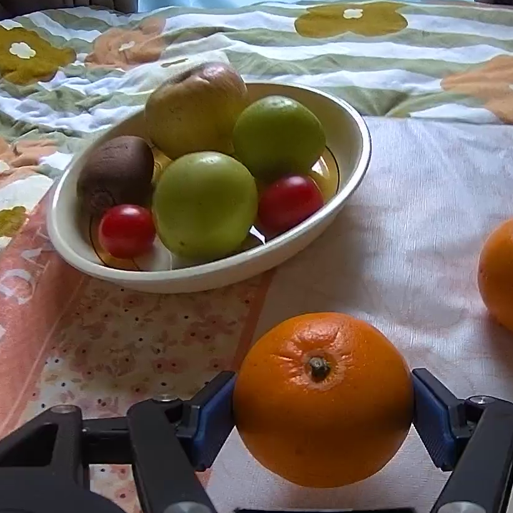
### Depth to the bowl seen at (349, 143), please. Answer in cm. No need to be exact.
~27 cm

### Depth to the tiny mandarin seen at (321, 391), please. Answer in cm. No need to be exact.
~12 cm

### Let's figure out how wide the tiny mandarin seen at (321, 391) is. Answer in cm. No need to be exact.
~5 cm

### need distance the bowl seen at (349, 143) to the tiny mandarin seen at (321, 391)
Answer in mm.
~184 mm

